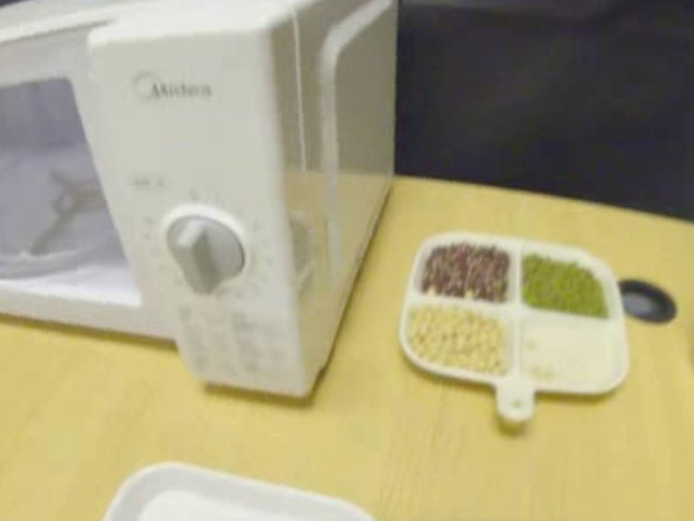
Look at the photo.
Is the surface at (x=514, y=33) nearer to the camera than the surface at (x=575, y=386), or the other way round?
=> surface at (x=575, y=386)
How far back from the lens is the surface at (x=467, y=172)? I need it in millimeters. Just the number.
=> 612
Checking: how far is the surface at (x=175, y=329) from my camera right now? I need it in millimeters. Just the number.
=> 315
Give me the depth of the surface at (x=195, y=141). I need it in millimeters. Just the number.
=> 225
For this image, determine the depth of the surface at (x=365, y=426). I need it in millimeters. Just the number.
=> 328
The surface at (x=283, y=435) is less than 640 mm from camera, true?
=> yes
